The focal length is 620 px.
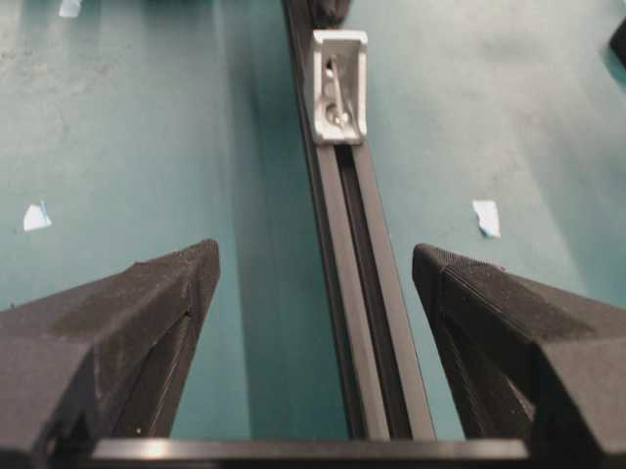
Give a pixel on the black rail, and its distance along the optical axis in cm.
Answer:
(354, 323), 18.5 cm

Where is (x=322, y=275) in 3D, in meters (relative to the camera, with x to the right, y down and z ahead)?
(0.007, 0.017, 0.234)

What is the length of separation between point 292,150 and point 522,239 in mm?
104

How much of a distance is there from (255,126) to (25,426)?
209 mm

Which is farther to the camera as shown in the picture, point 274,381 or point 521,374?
point 274,381

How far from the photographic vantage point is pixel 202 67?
0.29 meters

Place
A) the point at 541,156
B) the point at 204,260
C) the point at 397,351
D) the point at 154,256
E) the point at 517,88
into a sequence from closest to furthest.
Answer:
the point at 204,260 < the point at 397,351 < the point at 154,256 < the point at 541,156 < the point at 517,88

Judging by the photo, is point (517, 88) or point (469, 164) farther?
point (517, 88)

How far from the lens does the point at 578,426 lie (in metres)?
0.09

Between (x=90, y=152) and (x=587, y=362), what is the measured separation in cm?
21.4

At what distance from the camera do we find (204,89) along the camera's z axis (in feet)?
0.93

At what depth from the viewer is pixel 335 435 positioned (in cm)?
20.0

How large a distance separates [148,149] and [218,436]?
0.12 metres

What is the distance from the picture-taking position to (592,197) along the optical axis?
0.28 metres

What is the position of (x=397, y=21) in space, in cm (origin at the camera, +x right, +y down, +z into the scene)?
(5.1, -11.3, 33.7)

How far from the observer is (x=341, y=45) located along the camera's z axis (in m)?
0.22

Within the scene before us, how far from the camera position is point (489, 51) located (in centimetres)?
33.3

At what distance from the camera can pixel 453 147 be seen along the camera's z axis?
0.941 ft
